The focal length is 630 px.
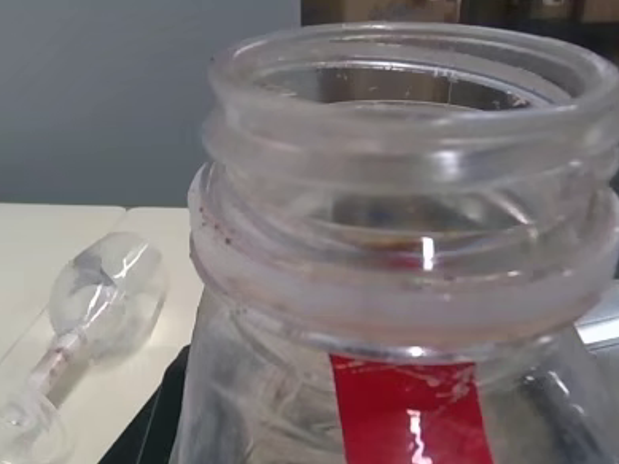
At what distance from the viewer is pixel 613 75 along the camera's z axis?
2.81 inches

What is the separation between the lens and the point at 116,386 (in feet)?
1.269

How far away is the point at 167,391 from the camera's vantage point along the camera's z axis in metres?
0.070

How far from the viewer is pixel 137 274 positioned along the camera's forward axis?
428 mm

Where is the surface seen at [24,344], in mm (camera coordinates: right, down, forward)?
(-196, 77, 425)

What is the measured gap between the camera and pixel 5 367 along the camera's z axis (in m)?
0.400

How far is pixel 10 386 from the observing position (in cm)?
37.8

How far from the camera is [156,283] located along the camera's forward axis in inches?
17.75

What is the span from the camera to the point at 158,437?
67 mm

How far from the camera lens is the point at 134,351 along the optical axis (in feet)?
1.370
